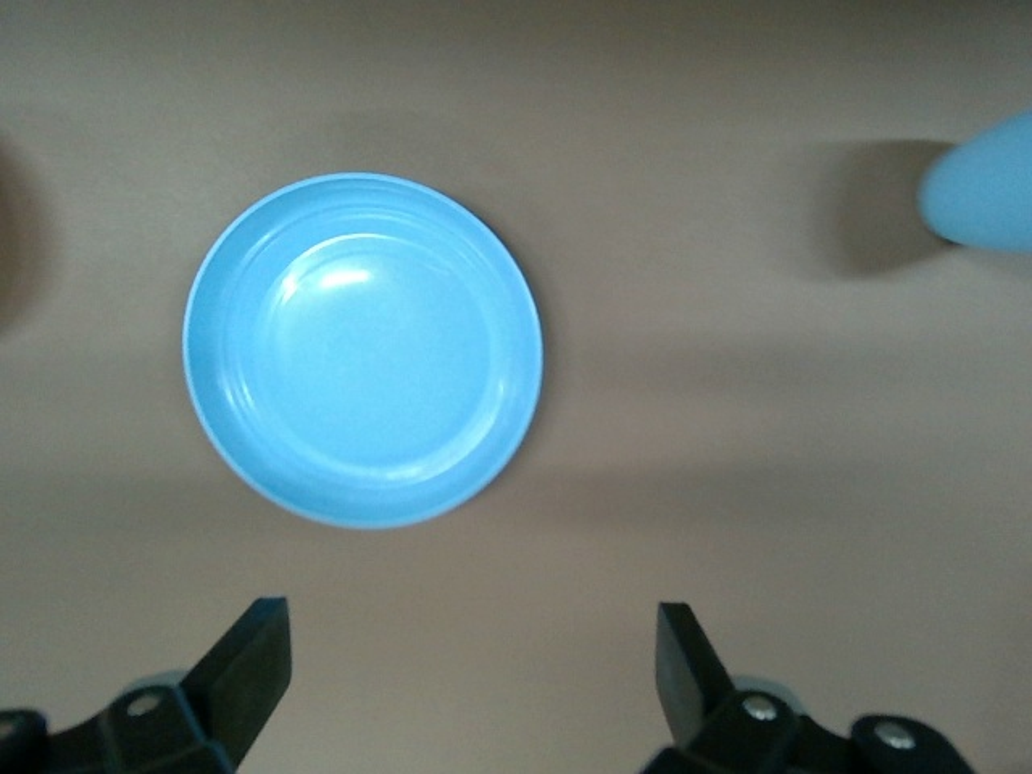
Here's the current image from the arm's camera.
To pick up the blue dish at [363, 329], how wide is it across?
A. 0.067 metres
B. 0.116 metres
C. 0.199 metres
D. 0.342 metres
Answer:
C.
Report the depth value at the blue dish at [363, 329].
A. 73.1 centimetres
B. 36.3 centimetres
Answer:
B.
